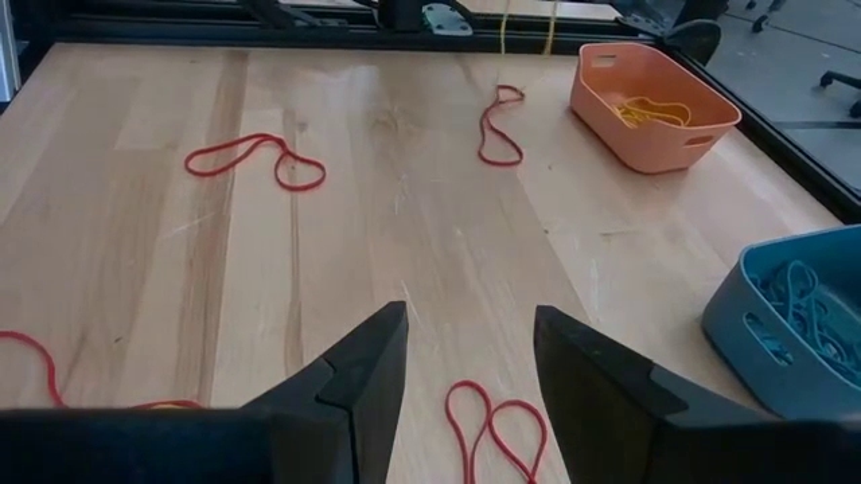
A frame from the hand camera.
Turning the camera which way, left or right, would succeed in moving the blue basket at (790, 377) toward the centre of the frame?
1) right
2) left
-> 1
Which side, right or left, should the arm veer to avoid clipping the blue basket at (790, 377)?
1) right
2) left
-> 2
